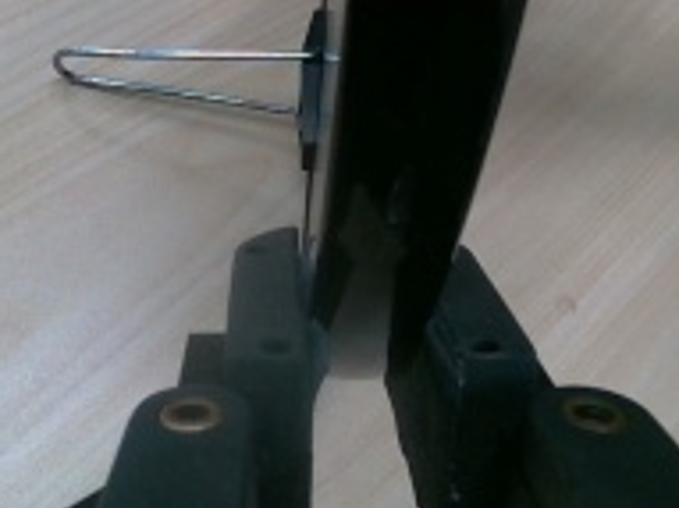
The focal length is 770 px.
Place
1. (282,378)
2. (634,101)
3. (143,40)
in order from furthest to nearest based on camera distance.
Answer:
(634,101), (143,40), (282,378)

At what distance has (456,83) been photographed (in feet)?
0.21

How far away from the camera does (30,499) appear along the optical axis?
16.2 centimetres

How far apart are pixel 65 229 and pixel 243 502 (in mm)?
146

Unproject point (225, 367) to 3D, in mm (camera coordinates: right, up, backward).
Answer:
(-12, -12, -79)

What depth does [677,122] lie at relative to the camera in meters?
0.27

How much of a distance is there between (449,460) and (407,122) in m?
0.04

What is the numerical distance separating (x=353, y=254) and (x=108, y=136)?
146 millimetres

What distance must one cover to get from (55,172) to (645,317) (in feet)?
0.55

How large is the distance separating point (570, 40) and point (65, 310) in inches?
7.51

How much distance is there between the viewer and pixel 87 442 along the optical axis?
170 millimetres

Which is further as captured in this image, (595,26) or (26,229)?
(595,26)

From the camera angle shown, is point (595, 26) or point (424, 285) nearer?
point (424, 285)

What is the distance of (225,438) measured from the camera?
0.227ft

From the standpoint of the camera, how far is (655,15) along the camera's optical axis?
28.8 cm

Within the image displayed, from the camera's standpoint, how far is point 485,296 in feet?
0.30

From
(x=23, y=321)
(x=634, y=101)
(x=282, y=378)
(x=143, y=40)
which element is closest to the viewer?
(x=282, y=378)

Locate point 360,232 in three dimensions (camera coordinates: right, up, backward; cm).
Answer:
(0.2, 0.2, -7.6)

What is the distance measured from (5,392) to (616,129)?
0.659 ft

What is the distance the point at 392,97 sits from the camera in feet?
0.21

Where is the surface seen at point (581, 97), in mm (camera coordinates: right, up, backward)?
(78, 51, -260)

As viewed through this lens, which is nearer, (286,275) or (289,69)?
(286,275)

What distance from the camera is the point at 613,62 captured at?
27.2 cm
